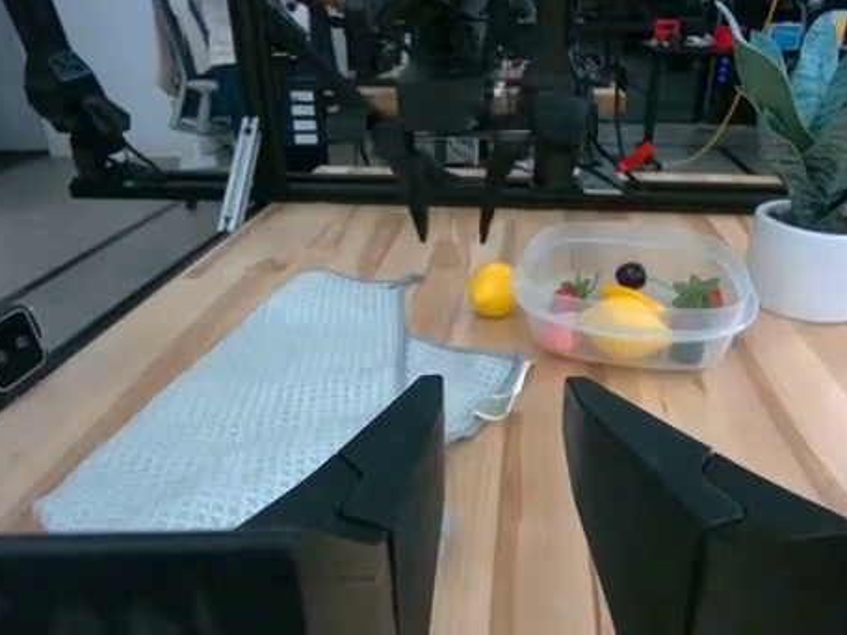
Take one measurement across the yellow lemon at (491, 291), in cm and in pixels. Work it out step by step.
True size ≈ 4.2 cm
Edge pixels: (491, 262), (491, 316)
Size in pixels = 316 - 262 = 54 px
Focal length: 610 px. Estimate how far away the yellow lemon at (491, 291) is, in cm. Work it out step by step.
Distance = focal length · true size / size in pixels = 610 · 4.2 / 54 = 47.4 cm
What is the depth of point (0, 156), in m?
4.201
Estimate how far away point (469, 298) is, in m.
0.475
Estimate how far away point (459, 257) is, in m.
0.602
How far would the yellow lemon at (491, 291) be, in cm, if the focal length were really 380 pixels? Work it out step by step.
Distance = focal length · true size / size in pixels = 380 · 4.2 / 54 = 29.6 cm
